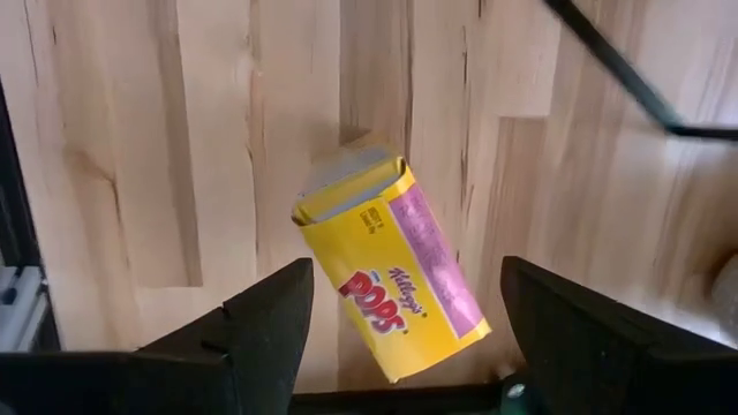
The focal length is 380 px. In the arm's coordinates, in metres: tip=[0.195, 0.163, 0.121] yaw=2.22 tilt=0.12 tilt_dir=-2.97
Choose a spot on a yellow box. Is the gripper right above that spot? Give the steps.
Yellow box: pixel (362, 214)
Spot straight below the gripper: (408, 254)
Error right in the image ≈ -0.014 m
Error up in the image ≈ 0.013 m
Image right, in the arm's axes = (cos(yaw), sin(yaw)) = (cos(2.22), sin(2.22)) = (-0.605, 0.797)
Image up, in the arm's axes = (-sin(yaw), cos(yaw)) = (-0.797, -0.605)
Move = error right * image right + error up * image up = -0.014 * (-0.605, 0.797) + 0.013 * (-0.797, -0.605) = (-0.002, -0.019) m
New position = tip + move = (0.195, 0.163) + (-0.002, -0.019) = (0.193, 0.144) m
Length of the move = sqrt((-0.002)^2 + (-0.019)^2) = 0.019 m
Lined up (within 0.02 m)? 0.019 < 0.02, so yes
